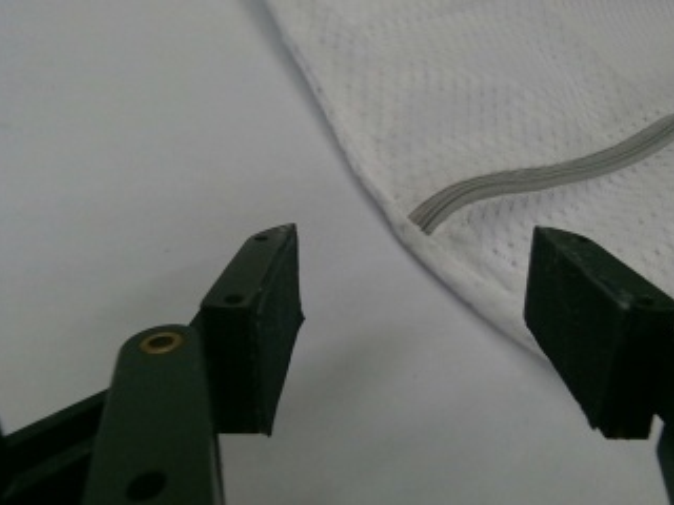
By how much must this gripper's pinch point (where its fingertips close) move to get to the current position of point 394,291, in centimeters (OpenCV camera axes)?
(0.2, 0.6, 4.1)

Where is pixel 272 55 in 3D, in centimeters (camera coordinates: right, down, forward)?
(-2.9, -9.1, 21.3)

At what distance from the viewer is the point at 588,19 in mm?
273

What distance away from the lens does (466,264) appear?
0.161m

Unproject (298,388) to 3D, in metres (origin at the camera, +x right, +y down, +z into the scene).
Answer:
(-0.011, 0.039, 0.132)

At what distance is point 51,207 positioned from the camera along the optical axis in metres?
0.157

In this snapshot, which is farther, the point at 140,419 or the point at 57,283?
the point at 57,283

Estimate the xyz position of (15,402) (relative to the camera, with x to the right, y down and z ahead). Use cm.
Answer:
(-8.3, 3.9, 12.3)

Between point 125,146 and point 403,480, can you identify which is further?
point 125,146

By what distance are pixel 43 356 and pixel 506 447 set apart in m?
0.131

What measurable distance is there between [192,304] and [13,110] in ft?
0.361

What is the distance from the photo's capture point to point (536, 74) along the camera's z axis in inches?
8.97

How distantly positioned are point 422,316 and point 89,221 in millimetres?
113

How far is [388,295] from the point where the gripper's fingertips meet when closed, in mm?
40

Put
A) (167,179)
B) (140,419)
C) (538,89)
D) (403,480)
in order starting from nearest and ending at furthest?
(140,419)
(403,480)
(167,179)
(538,89)

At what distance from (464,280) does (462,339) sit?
0.067 feet

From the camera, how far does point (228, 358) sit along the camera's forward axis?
0.074 metres

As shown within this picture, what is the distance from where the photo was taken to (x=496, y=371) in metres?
0.140

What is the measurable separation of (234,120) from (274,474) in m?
0.132

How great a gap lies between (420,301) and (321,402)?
47 mm

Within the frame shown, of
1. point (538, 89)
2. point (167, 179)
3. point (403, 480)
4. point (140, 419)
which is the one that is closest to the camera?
point (140, 419)

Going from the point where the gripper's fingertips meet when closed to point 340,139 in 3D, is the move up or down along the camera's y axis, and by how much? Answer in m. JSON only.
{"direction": "up", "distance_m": 0.054}

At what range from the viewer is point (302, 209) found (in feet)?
0.545

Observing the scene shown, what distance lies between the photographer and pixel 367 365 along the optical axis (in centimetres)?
13.8

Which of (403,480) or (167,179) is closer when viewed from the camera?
(403,480)

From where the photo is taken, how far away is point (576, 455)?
128mm

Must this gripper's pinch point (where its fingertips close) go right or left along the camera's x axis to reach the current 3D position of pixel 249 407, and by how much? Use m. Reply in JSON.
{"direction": "left", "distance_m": 0.032}
